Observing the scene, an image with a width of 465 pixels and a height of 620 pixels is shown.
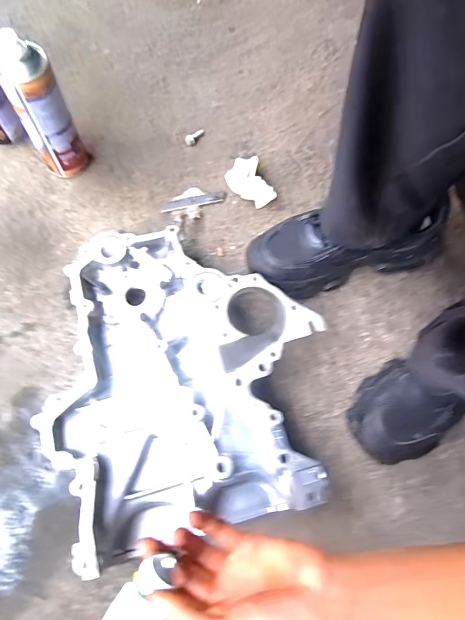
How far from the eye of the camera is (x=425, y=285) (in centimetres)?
58.8

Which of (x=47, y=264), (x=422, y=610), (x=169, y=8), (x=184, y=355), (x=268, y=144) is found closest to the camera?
(x=422, y=610)

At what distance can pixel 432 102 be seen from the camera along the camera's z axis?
0.225 metres

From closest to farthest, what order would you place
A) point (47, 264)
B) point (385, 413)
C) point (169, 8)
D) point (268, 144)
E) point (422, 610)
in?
point (422, 610), point (385, 413), point (47, 264), point (268, 144), point (169, 8)

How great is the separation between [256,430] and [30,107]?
0.493 meters

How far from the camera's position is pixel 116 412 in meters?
0.453

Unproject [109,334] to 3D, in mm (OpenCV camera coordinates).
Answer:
(-163, 40, 492)

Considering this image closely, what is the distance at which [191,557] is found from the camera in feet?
0.905

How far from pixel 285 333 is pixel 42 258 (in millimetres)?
379

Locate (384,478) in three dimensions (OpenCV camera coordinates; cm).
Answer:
(20.4, 23.3, 48.1)

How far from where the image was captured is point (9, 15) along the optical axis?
2.376 ft

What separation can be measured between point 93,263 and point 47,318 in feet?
0.354

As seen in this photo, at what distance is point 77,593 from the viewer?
0.413m

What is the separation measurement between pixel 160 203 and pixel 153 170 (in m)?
0.063

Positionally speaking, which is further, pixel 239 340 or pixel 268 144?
pixel 268 144

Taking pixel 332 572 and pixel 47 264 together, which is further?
pixel 47 264

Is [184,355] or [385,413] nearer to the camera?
[385,413]

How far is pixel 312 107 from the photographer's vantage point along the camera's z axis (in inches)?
27.66

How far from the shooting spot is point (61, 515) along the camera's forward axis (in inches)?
17.37

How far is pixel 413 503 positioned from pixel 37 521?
19.05 inches

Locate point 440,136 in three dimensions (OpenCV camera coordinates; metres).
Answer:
(0.126, -0.101, 0.243)

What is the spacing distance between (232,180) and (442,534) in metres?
0.581

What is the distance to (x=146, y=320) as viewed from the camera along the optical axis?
48.5cm
